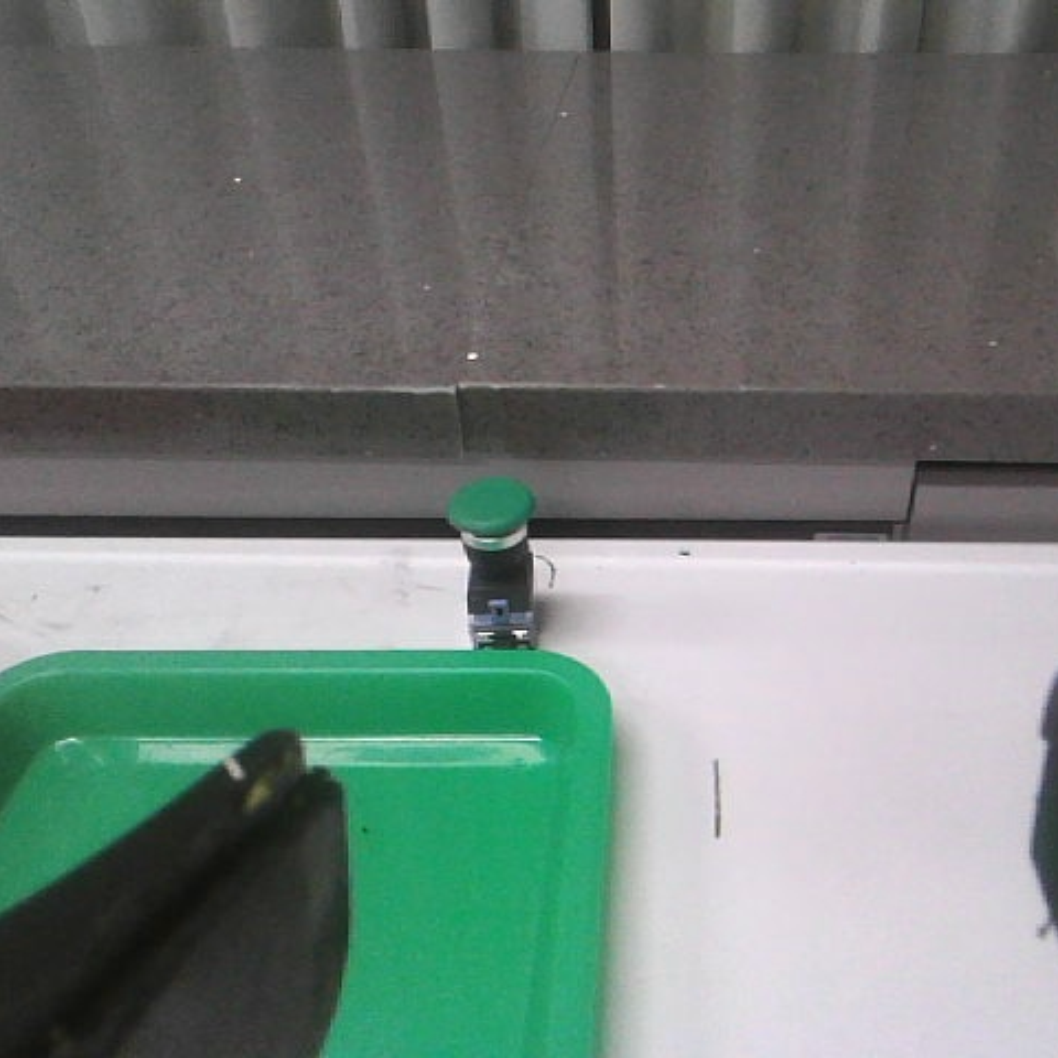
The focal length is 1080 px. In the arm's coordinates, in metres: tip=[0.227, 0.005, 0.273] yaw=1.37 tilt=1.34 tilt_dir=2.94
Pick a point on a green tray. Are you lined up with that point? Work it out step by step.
Green tray: at (472, 759)
Where the gripper would land if it went straight down: below the picture
Gap right in the picture: about -0.091 m
Gap up in the picture: about 0.237 m
Picture right, in the arm's axes = (cos(yaw), sin(yaw)) = (cos(1.37), sin(1.37)) = (0.199, 0.980)
Picture up, in the arm's axes = (-sin(yaw), cos(yaw)) = (-0.980, 0.199)
Move = gap right * picture right + gap up * picture up = -0.091 * (0.199, 0.980) + 0.237 * (-0.980, 0.199) = (-0.250, -0.042) m
Goal = tip + move = (0.227, 0.005) + (-0.250, -0.042) = (-0.023, -0.037) m
Length of the move = sqrt((-0.250)^2 + (-0.042)^2) = 0.254 m
Lined up (within 0.02 m)? 0.254 >= 0.02, so no
